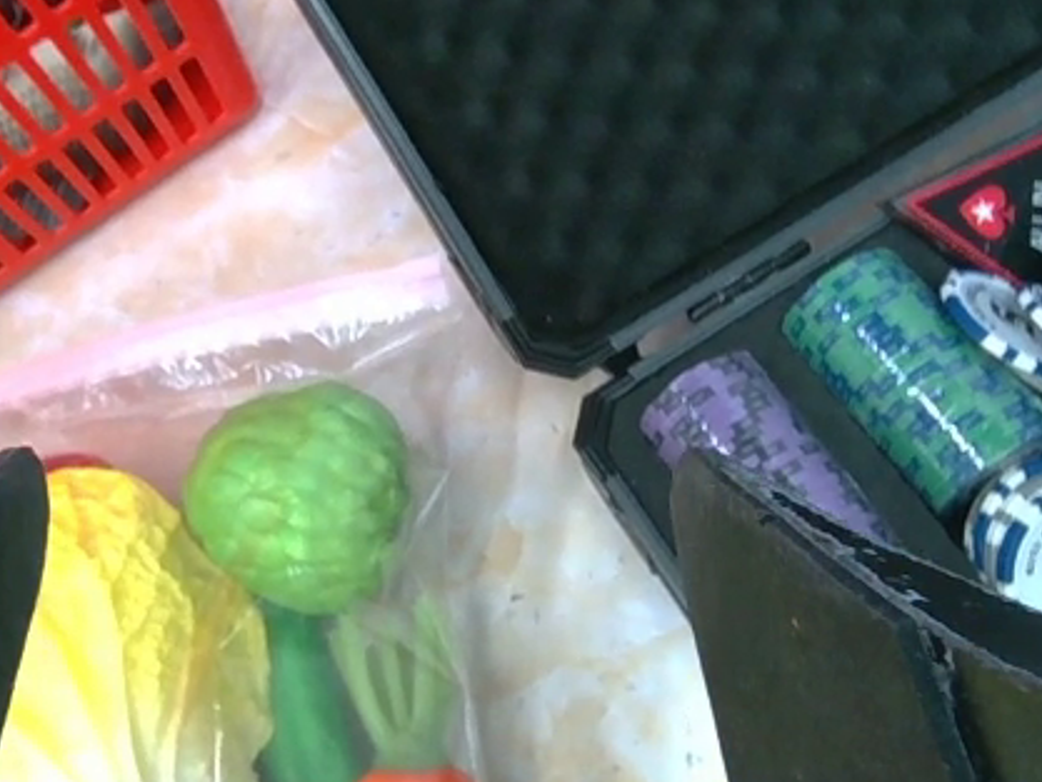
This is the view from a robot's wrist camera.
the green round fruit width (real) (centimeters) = 6.5
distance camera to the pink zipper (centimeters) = 41.1
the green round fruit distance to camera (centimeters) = 31.4
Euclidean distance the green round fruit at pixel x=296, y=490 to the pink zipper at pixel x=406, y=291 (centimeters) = 12.0
